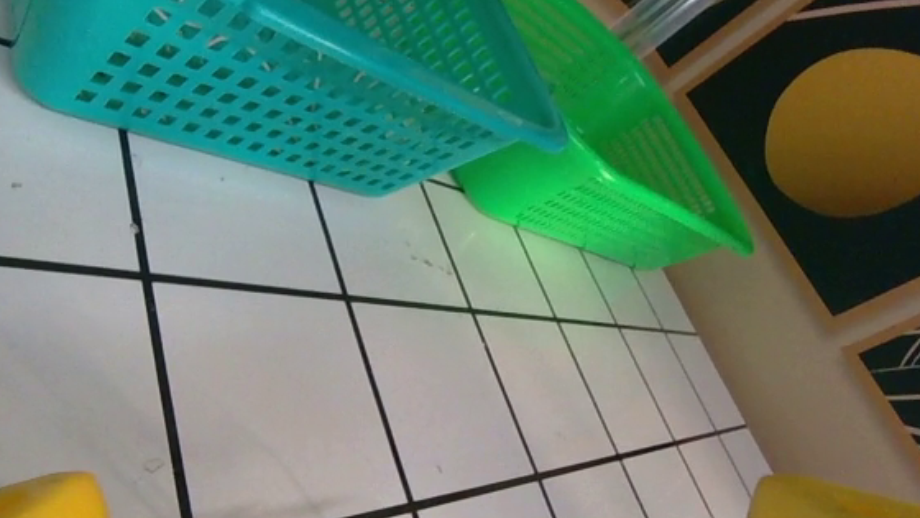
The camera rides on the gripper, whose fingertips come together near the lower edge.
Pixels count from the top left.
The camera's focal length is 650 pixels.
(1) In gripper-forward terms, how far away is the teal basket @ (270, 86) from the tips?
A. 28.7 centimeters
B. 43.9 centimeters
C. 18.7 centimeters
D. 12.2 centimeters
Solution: C
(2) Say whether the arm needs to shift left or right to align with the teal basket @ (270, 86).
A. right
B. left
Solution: B
